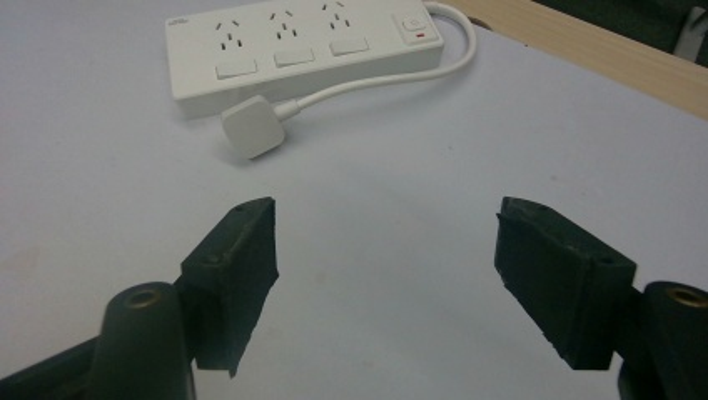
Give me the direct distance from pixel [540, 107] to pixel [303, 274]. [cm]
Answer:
22.9
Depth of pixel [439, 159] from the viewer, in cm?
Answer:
26.9
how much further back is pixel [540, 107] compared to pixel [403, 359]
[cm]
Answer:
8.1
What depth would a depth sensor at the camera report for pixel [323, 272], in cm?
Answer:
23.1
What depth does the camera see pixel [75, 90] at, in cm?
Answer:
29.0
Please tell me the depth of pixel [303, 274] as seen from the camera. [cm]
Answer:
23.1
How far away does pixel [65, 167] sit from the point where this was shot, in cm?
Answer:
26.0
